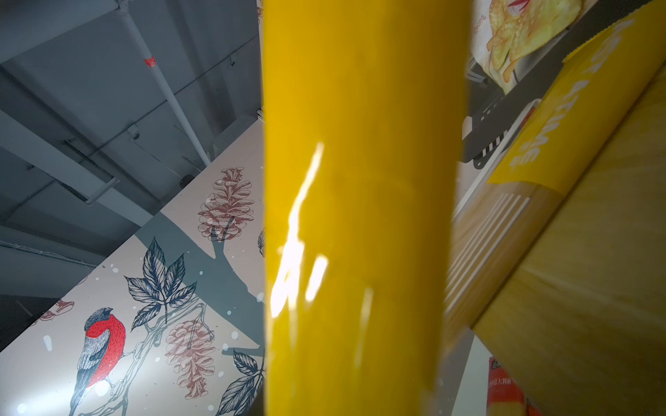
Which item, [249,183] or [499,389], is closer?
[499,389]

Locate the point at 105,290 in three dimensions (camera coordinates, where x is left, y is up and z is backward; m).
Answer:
(0.587, -0.209, -0.605)

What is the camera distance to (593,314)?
101 mm

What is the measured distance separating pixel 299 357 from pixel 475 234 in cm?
17.1

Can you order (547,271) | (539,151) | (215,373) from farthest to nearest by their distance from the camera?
(215,373)
(539,151)
(547,271)

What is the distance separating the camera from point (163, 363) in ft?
1.861

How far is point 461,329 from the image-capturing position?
0.162 m

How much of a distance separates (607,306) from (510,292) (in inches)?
2.08

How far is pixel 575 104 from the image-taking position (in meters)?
0.163

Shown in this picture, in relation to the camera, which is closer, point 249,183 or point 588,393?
point 588,393

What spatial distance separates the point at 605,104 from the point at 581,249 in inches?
3.90

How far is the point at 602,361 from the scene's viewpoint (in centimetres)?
9.0

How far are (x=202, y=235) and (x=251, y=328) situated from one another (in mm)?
290

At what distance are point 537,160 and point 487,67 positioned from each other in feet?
0.736

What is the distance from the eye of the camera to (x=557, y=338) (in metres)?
0.108

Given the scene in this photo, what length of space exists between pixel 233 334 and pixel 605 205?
27.99 inches

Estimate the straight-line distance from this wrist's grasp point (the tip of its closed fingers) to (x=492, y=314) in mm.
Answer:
121

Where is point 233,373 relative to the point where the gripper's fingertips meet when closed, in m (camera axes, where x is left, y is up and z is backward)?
(0.244, -0.346, -0.488)

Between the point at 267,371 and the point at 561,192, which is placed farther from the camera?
the point at 561,192

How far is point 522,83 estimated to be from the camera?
252 millimetres

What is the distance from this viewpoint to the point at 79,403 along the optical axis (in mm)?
517

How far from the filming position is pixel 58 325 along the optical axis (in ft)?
1.844

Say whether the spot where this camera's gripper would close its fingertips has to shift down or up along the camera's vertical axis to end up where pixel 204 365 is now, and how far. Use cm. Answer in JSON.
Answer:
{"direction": "down", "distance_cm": 32.4}

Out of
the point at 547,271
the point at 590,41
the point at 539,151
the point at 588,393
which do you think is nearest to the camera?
the point at 588,393

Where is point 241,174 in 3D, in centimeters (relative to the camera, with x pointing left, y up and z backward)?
(30.6, 9.5, -78.9)

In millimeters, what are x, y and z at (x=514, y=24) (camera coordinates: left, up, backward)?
(-212, 197, -271)

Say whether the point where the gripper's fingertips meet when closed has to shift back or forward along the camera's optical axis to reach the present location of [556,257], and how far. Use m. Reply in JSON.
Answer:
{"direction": "forward", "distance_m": 0.040}
